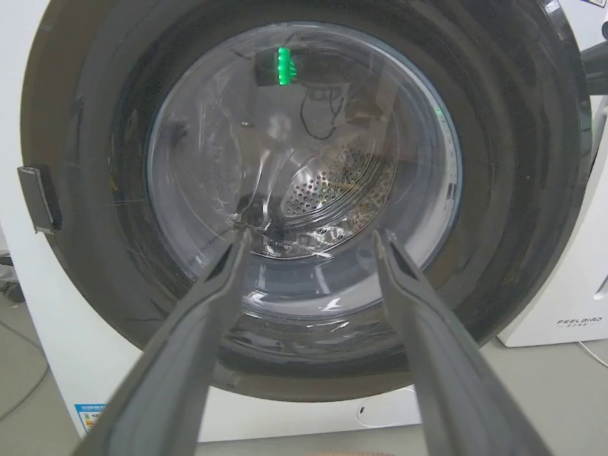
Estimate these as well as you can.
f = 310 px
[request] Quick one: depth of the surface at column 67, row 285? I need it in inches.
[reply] 13.8 in
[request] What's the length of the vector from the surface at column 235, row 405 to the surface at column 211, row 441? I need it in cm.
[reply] 11.1 cm
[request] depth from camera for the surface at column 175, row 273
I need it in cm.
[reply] 35.4 cm
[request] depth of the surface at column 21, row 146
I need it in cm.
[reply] 25.8 cm
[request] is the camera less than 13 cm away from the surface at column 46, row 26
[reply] no
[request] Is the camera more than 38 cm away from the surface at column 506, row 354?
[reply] yes
